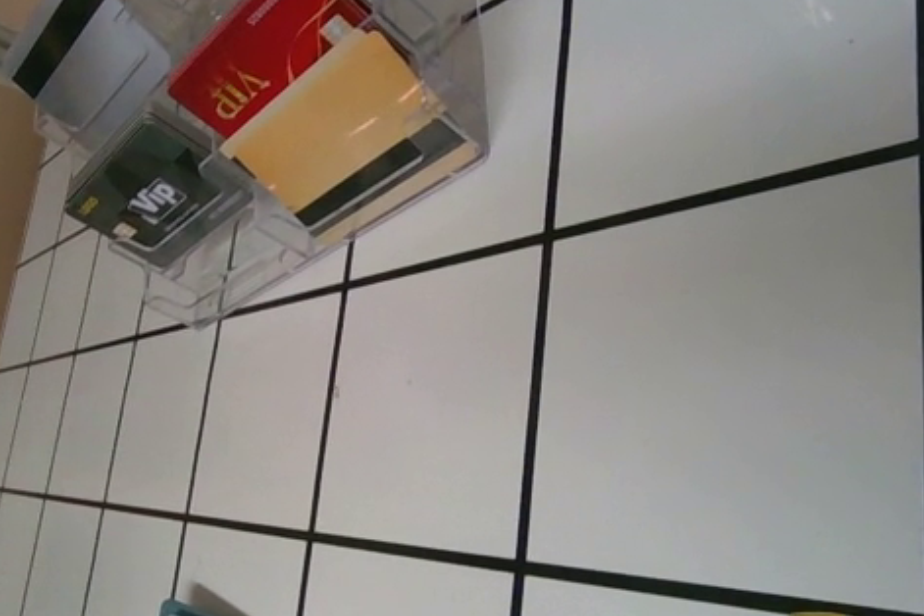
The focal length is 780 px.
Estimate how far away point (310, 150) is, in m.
0.289
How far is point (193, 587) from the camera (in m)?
0.349
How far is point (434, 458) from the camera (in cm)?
25.5
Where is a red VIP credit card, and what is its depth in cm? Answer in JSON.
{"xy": [303, 8], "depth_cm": 25.8}
